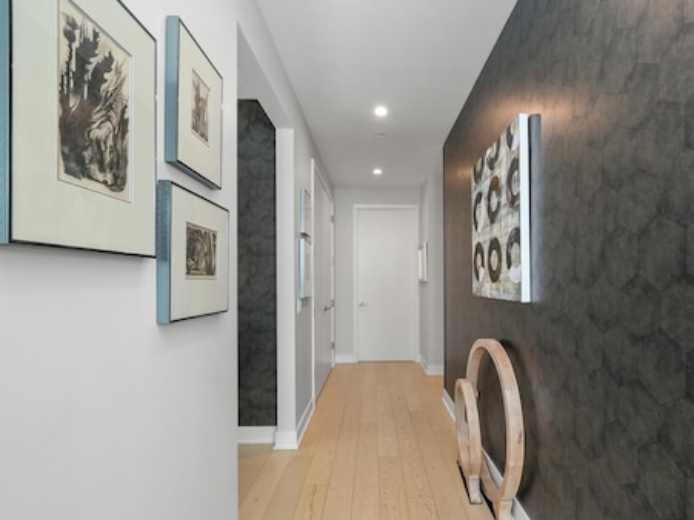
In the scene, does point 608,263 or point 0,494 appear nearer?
point 0,494

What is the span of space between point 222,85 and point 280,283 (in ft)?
5.67

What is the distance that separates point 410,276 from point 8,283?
19.8 feet

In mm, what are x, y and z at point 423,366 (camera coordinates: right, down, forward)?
(987, 1359, 6047)

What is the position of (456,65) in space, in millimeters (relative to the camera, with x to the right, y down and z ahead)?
(666, -1166, 2938)

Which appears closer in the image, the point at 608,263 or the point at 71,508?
the point at 71,508

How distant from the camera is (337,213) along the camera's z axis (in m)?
6.70

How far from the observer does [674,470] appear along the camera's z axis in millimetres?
1052

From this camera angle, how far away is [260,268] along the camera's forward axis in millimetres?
3500

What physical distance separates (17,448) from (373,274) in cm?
592

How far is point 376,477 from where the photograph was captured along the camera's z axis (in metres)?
2.78

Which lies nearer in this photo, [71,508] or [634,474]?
[71,508]

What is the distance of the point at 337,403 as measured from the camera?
448 cm

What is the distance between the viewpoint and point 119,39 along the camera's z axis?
109cm

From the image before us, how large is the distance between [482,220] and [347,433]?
6.33 ft

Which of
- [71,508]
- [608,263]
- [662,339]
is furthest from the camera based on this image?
[608,263]

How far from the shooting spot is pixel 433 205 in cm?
547

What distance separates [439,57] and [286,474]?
261cm

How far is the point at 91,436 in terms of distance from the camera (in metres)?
1.01

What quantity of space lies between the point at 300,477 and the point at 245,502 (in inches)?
15.2

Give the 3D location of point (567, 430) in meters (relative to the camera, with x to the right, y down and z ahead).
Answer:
(0.80, 0.61, 1.67)

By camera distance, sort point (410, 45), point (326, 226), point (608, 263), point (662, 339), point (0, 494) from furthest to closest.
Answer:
point (326, 226) > point (410, 45) > point (608, 263) > point (662, 339) > point (0, 494)

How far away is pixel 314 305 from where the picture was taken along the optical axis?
14.3ft
